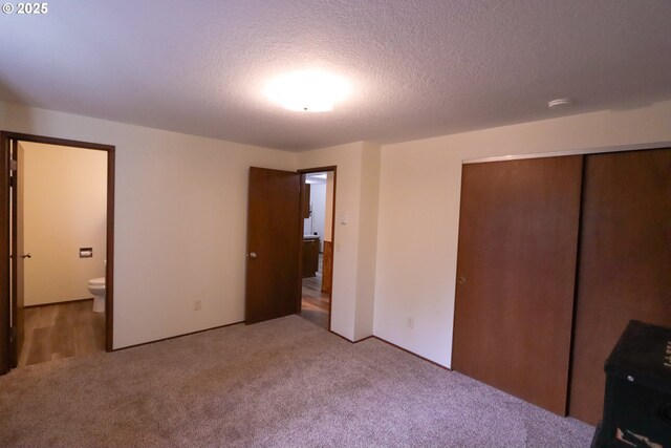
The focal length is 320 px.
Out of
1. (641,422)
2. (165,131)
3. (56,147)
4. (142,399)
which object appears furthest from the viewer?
(56,147)

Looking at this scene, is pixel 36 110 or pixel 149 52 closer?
pixel 149 52

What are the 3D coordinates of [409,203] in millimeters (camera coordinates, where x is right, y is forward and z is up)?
(792, 3402, 225)

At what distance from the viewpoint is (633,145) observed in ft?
6.87

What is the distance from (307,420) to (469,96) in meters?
2.43

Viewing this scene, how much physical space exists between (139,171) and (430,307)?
325cm

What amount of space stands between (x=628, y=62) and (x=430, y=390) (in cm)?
252

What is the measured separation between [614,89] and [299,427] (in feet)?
9.35

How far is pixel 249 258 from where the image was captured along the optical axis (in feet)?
13.0

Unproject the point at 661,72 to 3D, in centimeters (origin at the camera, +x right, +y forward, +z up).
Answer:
(166, 161, 77)

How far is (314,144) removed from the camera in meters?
3.79

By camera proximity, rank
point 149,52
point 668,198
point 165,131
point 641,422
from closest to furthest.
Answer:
1. point 641,422
2. point 149,52
3. point 668,198
4. point 165,131

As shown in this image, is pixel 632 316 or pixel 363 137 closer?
pixel 632 316

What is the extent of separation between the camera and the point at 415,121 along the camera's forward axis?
8.69 feet

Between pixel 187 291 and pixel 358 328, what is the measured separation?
1.99 meters

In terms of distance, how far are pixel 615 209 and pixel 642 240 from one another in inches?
9.8

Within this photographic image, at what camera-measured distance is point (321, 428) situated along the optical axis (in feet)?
7.00

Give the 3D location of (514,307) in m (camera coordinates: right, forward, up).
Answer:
(1.48, 2.63, -0.70)

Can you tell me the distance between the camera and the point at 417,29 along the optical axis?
133 cm

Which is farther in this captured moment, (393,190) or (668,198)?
(393,190)

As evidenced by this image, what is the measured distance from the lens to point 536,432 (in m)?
2.18

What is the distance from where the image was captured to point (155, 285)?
11.1 ft

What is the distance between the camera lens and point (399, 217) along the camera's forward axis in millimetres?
3502
